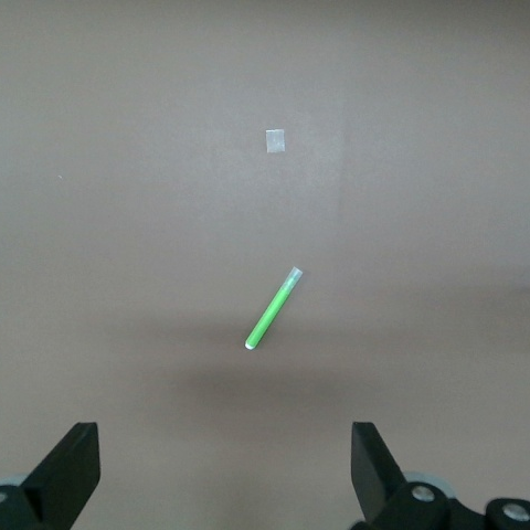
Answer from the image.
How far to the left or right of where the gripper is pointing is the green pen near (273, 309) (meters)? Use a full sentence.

The lateral offset of the green pen near (273, 309) from the gripper fingertips is 0.038 m right.

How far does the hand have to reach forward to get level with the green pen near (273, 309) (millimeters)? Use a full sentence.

In the gripper's forward direction, the gap from the tips to the green pen near (273, 309) measures 429 mm.

